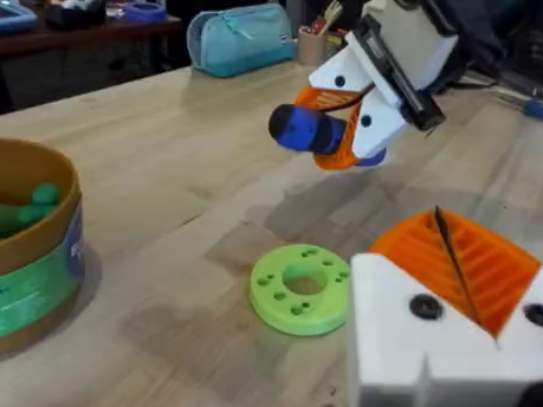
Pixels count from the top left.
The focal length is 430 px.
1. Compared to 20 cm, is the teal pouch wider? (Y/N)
N.
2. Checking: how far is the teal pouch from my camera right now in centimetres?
72.2 cm.
